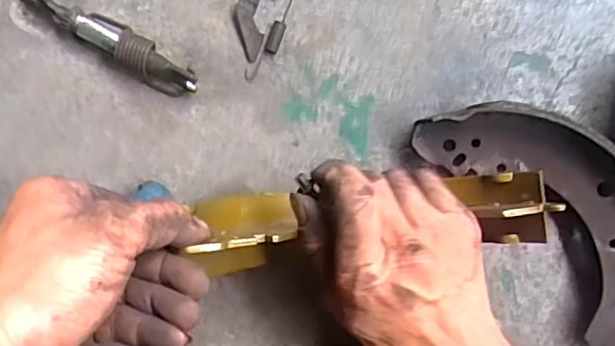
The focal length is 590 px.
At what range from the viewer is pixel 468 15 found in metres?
0.39

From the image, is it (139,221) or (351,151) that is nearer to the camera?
(139,221)

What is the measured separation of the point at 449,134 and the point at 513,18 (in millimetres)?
93

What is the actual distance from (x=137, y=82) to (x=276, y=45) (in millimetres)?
96

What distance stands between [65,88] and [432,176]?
24.4cm

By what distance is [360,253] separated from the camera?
0.29 metres

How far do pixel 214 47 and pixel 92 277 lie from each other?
203 mm

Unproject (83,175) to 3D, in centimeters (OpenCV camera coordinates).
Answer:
(-14.9, 0.1, 39.1)

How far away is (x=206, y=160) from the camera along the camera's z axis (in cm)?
39.4

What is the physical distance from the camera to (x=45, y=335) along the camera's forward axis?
0.720 ft

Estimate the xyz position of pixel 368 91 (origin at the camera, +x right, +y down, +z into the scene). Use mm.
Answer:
(41, -54, 393)

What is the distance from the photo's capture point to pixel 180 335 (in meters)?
0.26

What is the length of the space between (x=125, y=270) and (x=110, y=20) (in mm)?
205

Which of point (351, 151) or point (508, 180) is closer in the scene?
point (508, 180)

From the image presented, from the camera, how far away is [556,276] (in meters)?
0.41

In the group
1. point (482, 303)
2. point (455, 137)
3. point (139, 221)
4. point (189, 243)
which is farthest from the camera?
point (455, 137)

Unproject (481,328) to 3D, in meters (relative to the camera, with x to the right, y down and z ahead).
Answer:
(0.094, 0.084, 0.322)

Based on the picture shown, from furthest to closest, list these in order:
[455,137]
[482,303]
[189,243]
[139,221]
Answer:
[455,137] → [482,303] → [189,243] → [139,221]

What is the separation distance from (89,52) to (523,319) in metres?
0.34

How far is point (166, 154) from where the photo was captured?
1.290 ft

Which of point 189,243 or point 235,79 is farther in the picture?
point 235,79

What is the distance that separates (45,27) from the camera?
38.5cm

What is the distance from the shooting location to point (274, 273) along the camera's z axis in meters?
0.40
